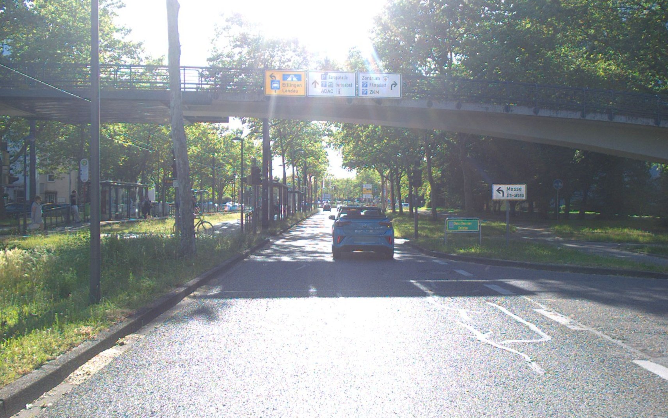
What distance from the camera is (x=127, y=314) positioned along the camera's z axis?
7.73 m

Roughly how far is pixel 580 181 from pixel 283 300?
141 feet

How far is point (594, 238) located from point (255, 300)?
2000 centimetres

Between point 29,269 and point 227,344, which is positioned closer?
point 227,344

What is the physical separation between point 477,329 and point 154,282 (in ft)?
16.8

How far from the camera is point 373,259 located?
17.7 meters

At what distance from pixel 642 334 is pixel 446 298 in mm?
3308

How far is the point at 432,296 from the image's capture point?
10461mm

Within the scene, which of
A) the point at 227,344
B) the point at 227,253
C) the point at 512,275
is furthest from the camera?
the point at 227,253

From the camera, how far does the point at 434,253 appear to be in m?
19.7

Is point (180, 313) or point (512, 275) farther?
point (512, 275)

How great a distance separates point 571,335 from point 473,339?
118 centimetres

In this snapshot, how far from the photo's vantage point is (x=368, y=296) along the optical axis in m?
10.2

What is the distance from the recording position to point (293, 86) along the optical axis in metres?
25.5

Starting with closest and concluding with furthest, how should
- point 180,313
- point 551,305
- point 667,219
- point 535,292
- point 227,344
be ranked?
point 227,344, point 180,313, point 551,305, point 535,292, point 667,219

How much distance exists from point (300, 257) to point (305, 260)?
846 mm

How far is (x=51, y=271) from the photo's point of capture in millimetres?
11146

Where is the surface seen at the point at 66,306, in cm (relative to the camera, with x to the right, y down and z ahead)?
(-344, 119, 814)

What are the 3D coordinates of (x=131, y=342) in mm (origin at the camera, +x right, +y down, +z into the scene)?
(-2225, 1401, 6960)

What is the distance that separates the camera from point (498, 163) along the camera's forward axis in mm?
61216

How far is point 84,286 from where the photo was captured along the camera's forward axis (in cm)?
1019

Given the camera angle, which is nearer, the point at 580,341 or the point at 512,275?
the point at 580,341

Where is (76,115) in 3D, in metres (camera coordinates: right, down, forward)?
(-11.17, -3.85, 27.35)
